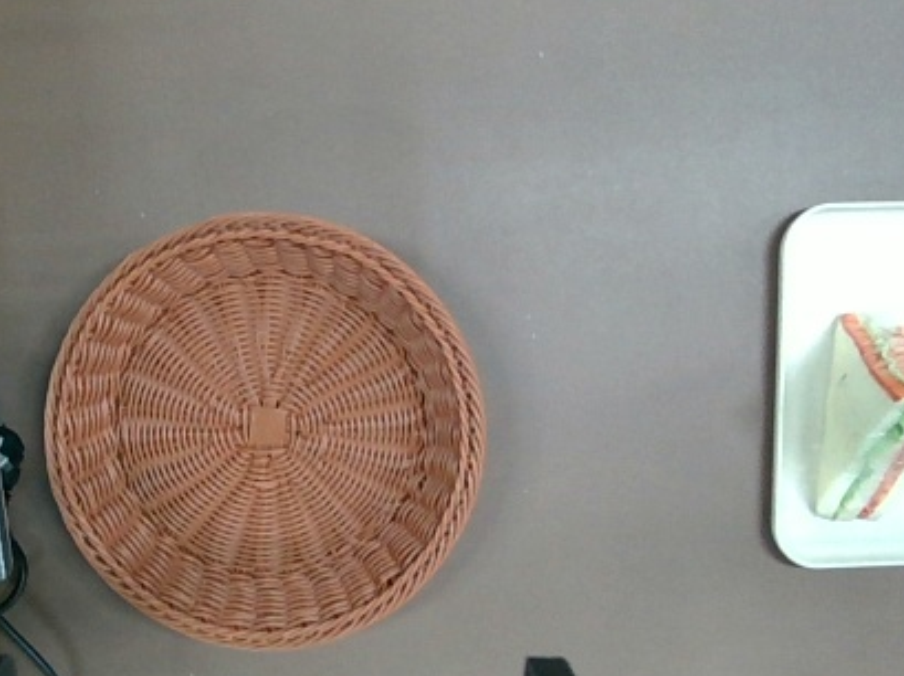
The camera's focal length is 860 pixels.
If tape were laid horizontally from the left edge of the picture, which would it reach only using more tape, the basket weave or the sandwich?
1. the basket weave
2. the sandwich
2
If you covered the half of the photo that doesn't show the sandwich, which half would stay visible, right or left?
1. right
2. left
1
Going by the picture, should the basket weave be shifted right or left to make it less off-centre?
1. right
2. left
1
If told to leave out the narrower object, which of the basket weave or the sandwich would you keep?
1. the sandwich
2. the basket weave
2
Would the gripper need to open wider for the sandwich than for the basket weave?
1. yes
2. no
2
